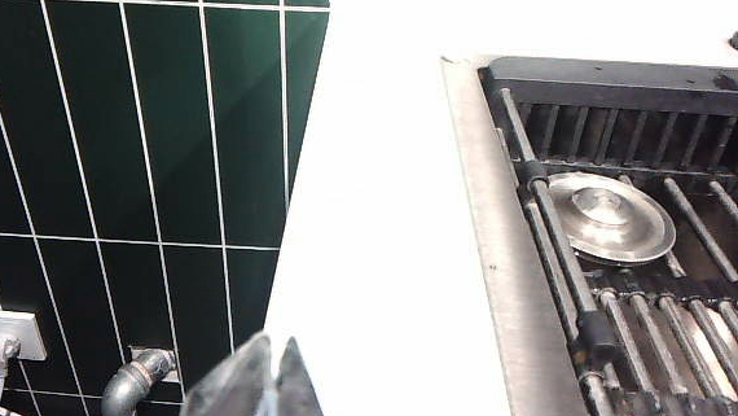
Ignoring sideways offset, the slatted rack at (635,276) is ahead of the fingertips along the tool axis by 7.5 inches.
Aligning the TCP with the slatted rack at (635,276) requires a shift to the right.
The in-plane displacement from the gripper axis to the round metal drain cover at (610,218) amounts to 6.9 inches to the right and 5.8 inches down.
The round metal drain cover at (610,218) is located 12.6 inches from the end effector's fingertips.
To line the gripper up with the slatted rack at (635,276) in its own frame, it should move 7.1 inches to the right and 6.4 inches down.
